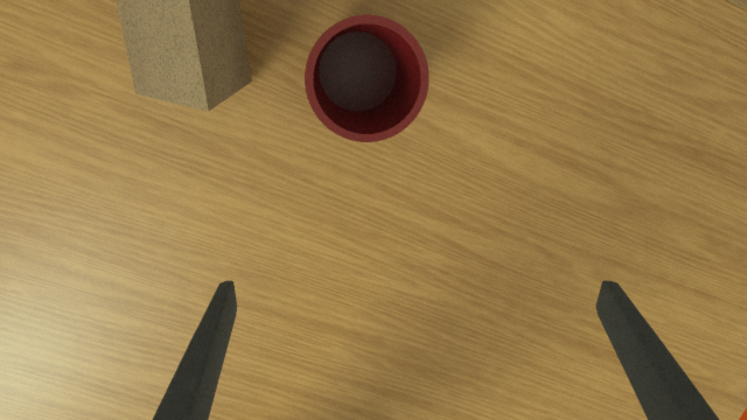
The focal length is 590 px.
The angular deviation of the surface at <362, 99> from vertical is 90 degrees.
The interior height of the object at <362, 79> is 0.082 meters.
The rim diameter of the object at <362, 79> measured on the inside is 0.062 meters.
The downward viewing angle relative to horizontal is 73 degrees.
